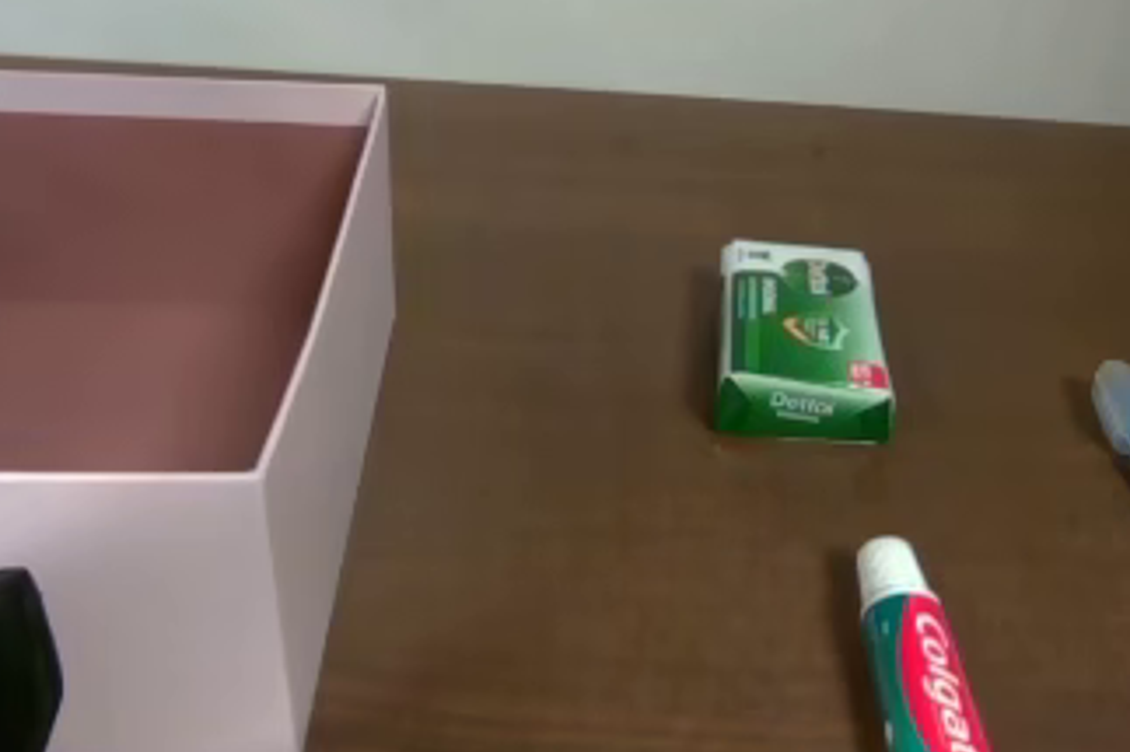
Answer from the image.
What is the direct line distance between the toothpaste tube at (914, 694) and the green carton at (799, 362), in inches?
It's about 4.9 inches.
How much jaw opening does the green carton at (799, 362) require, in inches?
2.1 inches
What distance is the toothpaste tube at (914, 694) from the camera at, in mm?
Roughly 270 millimeters.
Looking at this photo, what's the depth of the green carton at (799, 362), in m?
Its depth is about 0.374 meters.
